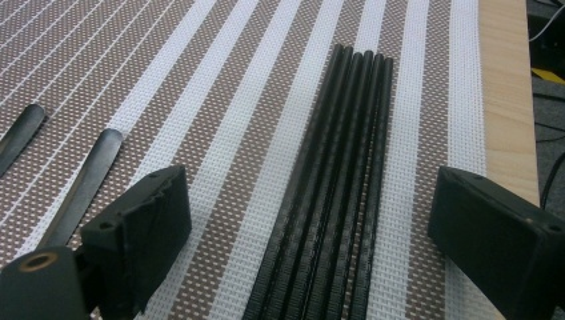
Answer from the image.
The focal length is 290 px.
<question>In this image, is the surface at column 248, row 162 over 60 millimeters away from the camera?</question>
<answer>yep</answer>
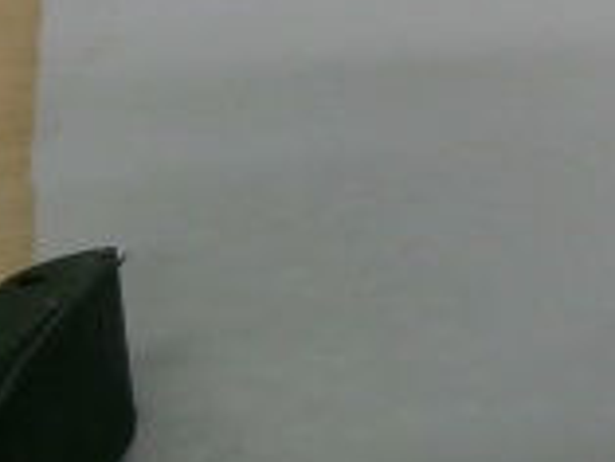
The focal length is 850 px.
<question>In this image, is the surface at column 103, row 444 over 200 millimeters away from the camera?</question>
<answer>nope</answer>
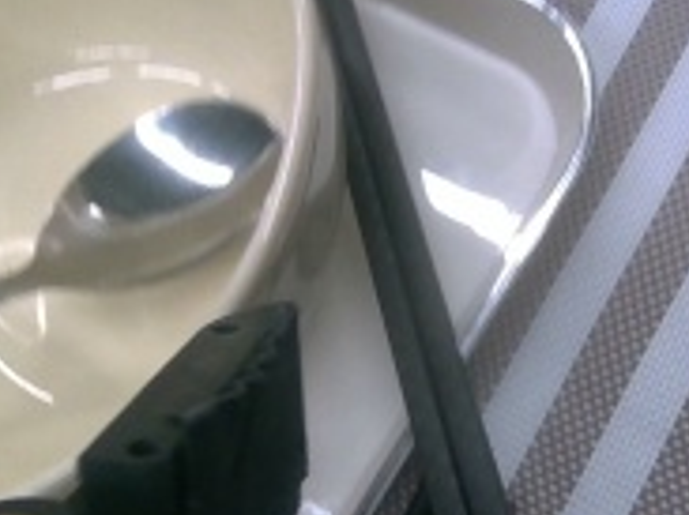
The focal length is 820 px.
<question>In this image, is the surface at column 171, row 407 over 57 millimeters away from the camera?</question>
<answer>yep</answer>
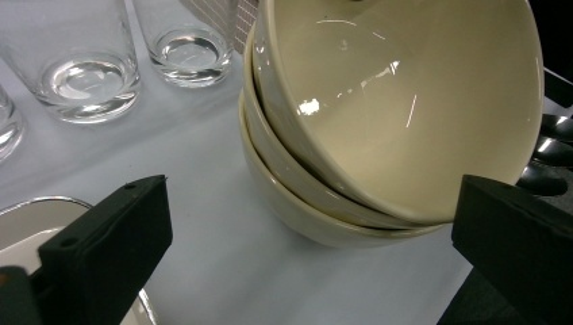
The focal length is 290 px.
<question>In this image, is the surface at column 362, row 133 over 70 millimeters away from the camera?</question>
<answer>yep</answer>
